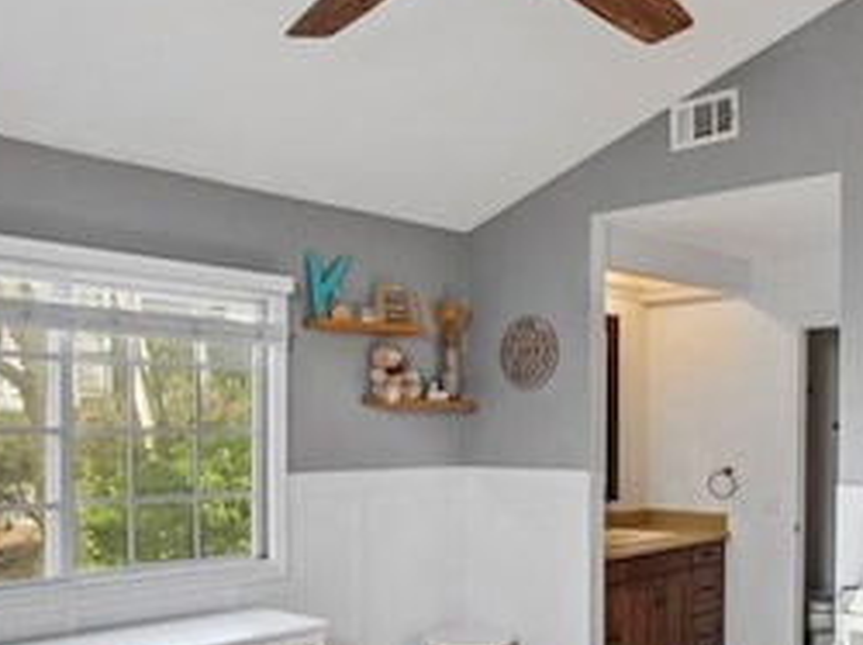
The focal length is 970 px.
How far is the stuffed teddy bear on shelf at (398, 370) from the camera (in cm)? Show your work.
Endpoints: (394, 340), (394, 408)
Physical span ≈ 31.1 cm
Span in the image = 408 - 340 = 68 px
Distance = focal length * physical span / span in the image = 970 * 31.1 / 68 = 443.6 cm
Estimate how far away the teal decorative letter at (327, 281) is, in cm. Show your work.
Endpoints: (319, 251), (320, 319)
Physical span ≈ 29.2 cm
Span in the image = sqrt((320 - 319)^2 + (319 - 251)^2) = 68 px
Distance = focal length * physical span / span in the image = 970 * 29.2 / 68 = 416.5 cm
